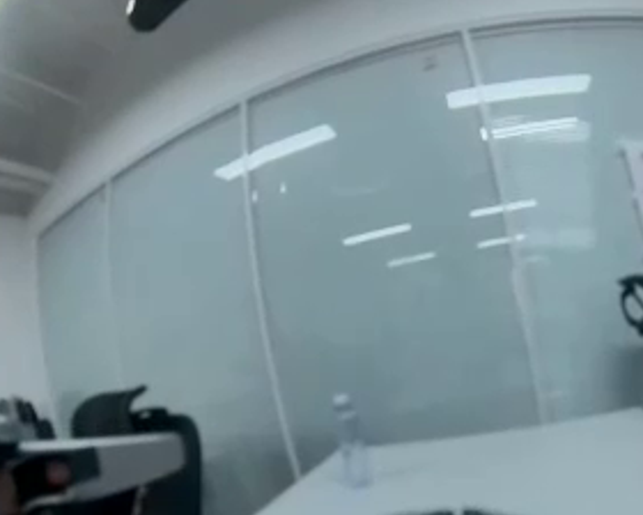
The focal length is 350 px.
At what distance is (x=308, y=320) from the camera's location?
4.911 ft

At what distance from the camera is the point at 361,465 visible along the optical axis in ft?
2.413

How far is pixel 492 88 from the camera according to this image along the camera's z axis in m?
1.316

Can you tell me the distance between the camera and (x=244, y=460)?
1570 mm

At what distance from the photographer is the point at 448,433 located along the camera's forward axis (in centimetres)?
113.7

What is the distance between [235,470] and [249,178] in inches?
55.43

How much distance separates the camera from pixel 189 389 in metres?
1.789

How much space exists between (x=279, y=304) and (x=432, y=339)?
69.8 cm

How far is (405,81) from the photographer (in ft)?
4.926

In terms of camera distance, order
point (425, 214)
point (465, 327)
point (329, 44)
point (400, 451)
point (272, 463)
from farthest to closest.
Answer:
point (329, 44)
point (272, 463)
point (425, 214)
point (465, 327)
point (400, 451)

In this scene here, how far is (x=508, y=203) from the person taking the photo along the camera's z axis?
119.6 cm

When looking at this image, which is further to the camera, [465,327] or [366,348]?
[366,348]

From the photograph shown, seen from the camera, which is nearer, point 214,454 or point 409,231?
point 409,231

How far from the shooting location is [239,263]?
67.74 inches

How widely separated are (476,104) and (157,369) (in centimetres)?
204.4

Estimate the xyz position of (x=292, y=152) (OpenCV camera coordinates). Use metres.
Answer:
(-0.141, -0.477, 1.689)

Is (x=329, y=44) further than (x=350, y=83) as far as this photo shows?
Yes

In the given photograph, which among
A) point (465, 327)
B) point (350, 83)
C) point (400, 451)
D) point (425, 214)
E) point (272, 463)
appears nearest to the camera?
point (400, 451)

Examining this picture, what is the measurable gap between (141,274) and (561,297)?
216.1 centimetres

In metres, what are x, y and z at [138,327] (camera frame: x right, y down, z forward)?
(-1.069, 0.353, 2.043)

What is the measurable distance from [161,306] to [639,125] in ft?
7.950

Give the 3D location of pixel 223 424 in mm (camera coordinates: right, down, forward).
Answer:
(-522, 780, 1651)

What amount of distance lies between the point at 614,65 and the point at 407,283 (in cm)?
131.1
